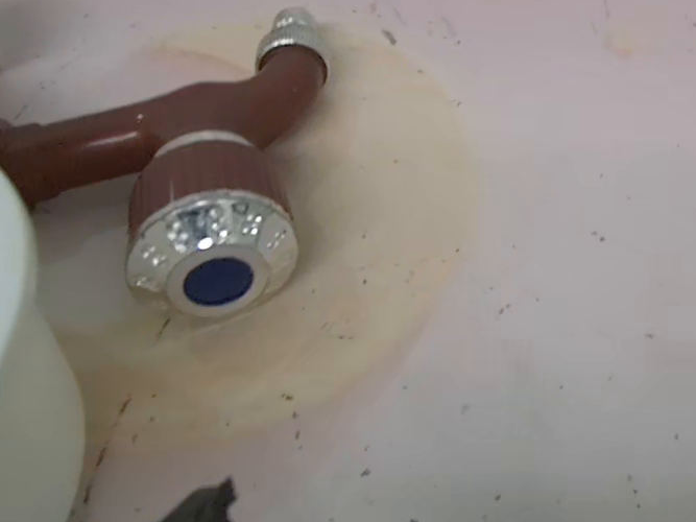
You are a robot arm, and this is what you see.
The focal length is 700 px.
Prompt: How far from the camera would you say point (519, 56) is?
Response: 25.3 cm

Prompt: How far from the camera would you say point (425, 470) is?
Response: 17.9 cm

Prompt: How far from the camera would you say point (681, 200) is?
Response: 20.7 cm

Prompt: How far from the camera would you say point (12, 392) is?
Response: 13.8 cm

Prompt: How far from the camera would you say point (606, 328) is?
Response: 18.9 cm

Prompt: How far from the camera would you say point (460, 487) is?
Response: 17.5 cm

